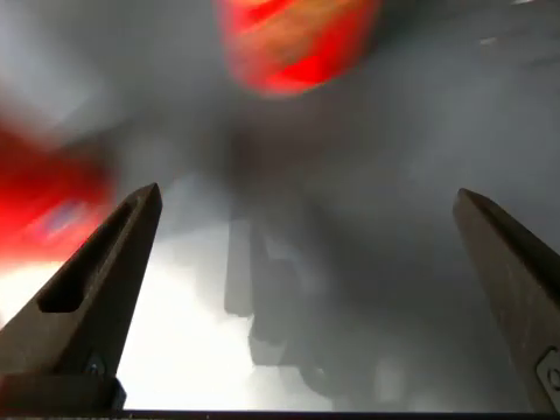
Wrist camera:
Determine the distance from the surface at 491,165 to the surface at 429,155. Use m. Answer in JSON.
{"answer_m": 0.04}
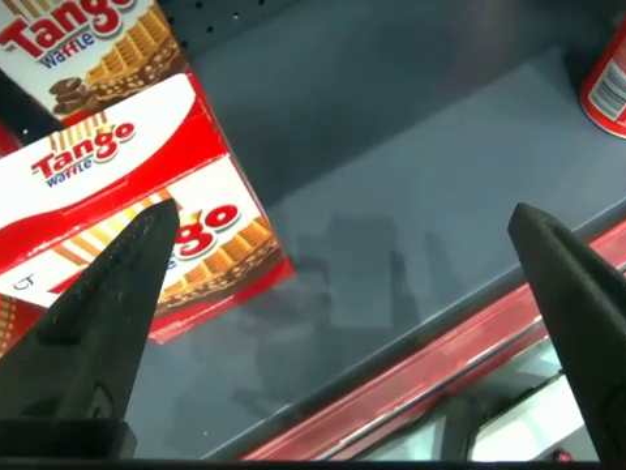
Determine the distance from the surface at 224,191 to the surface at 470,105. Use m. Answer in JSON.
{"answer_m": 0.22}
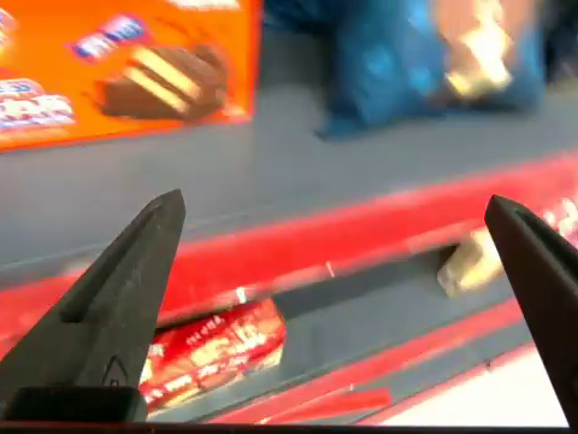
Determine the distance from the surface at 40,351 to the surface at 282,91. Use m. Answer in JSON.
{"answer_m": 0.28}
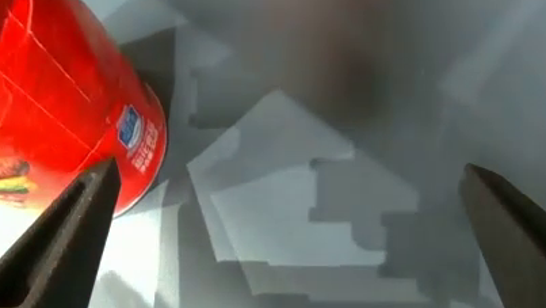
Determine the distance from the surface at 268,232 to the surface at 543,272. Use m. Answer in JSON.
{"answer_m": 0.10}
